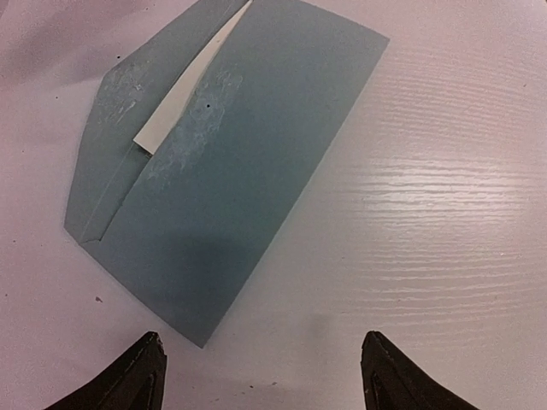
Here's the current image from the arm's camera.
The planar move that aligns the end effector with the envelope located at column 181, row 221 is 1.9 in to the left and 0.3 in up.
